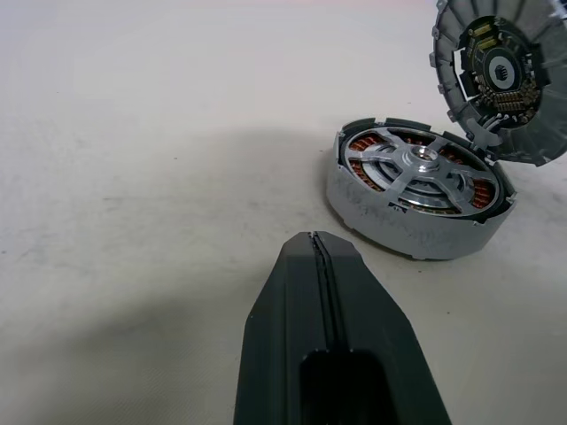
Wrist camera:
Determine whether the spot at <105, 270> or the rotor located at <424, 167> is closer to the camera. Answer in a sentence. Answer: In the comparison between the spot at <105, 270> and the rotor located at <424, 167>, the closer to the camera is the spot at <105, 270>.
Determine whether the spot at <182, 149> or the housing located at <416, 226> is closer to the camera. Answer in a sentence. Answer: In the comparison between the spot at <182, 149> and the housing located at <416, 226>, the closer to the camera is the housing located at <416, 226>.
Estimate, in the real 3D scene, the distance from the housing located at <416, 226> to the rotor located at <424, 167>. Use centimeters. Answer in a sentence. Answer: Going straight from the housing located at <416, 226> to the rotor located at <424, 167> covers 3.7cm.
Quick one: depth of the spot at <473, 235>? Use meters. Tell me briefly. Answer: From the lens, the spot at <473, 235> is about 0.154m away.
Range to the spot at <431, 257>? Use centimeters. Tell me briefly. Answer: The spot at <431, 257> appears at a camera distance of 16.0cm.
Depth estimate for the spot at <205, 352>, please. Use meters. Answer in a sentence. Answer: The range from the camera to the spot at <205, 352> is 0.116m.
